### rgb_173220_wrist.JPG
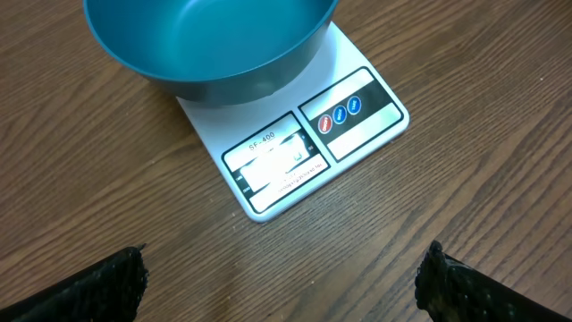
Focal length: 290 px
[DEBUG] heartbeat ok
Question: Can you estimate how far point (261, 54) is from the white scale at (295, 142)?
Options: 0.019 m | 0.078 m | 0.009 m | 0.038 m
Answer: 0.078 m

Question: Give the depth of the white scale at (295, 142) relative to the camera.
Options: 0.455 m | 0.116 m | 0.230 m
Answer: 0.230 m

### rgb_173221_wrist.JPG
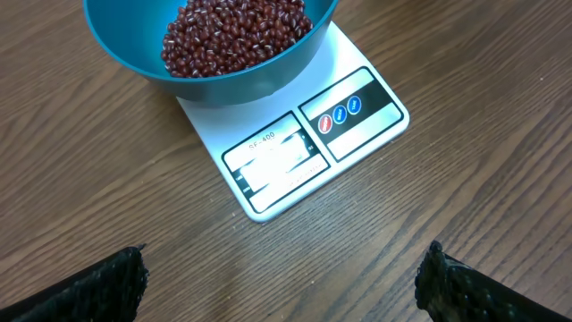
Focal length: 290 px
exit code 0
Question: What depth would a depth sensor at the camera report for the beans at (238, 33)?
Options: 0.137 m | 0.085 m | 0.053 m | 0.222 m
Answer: 0.222 m

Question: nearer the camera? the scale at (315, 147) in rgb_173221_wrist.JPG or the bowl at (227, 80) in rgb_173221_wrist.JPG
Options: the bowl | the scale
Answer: the bowl

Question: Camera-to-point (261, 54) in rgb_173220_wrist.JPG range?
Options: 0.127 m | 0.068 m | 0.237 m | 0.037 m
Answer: 0.237 m

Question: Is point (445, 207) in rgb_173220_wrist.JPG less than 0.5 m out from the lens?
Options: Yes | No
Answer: Yes

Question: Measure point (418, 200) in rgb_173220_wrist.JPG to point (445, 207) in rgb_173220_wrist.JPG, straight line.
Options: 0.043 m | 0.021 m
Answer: 0.021 m

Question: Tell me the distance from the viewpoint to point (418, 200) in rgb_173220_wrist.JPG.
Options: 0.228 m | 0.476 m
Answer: 0.228 m

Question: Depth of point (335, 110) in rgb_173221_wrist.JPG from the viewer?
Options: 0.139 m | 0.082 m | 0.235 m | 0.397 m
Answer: 0.235 m

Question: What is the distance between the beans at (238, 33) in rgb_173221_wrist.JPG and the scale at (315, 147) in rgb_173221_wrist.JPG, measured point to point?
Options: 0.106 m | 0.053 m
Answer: 0.106 m

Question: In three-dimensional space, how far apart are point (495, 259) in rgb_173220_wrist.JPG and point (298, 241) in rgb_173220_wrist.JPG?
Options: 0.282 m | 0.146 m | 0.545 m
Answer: 0.146 m

